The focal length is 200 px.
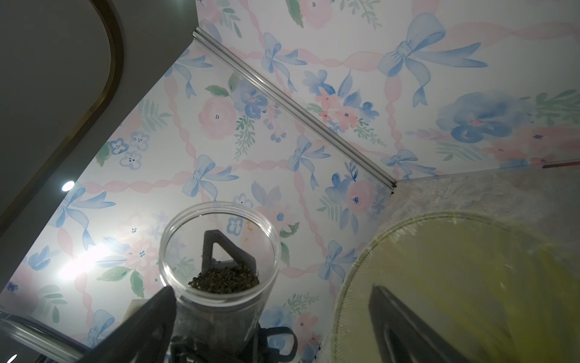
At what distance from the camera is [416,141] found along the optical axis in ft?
2.00

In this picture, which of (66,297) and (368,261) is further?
(66,297)

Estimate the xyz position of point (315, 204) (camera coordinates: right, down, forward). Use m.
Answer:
(0.150, 0.085, 0.801)

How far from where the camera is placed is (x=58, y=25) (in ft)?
3.99

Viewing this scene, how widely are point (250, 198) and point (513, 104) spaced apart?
0.68 m

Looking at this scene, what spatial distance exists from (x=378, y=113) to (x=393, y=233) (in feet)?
1.36

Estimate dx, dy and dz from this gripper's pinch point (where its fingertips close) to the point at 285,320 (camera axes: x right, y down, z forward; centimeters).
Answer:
(2.7, 41.7, 64.0)

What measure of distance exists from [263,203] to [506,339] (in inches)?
23.83

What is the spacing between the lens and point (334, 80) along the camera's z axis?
1.951 ft

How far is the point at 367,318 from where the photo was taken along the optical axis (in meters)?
0.31

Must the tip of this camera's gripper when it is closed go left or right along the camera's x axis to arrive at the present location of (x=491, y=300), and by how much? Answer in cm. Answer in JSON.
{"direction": "right", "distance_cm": 26.0}

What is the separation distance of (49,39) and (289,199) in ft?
5.59

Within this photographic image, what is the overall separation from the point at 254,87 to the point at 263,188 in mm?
361

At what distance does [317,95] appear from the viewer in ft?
2.25

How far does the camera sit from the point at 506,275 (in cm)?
21.4

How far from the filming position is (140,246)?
0.63m

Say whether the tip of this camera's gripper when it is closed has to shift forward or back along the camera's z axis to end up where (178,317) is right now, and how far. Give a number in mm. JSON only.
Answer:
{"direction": "forward", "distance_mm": 50}

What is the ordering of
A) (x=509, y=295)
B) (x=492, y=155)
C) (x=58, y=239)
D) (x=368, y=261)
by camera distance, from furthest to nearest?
(x=58, y=239)
(x=492, y=155)
(x=368, y=261)
(x=509, y=295)

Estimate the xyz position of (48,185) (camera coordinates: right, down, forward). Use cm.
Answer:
(-178.6, 3.0, 157.9)

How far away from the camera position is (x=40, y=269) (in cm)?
58.5

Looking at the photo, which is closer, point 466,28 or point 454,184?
point 466,28

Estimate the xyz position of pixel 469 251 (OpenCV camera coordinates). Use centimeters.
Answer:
(22.7, 7.7, 23.9)

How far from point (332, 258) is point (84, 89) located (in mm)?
2053

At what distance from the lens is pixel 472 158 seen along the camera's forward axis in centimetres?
54.0

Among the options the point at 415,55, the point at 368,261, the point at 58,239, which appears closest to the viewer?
the point at 368,261

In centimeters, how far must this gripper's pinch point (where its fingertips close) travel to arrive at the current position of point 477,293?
31.3

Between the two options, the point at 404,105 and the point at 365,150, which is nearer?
the point at 404,105
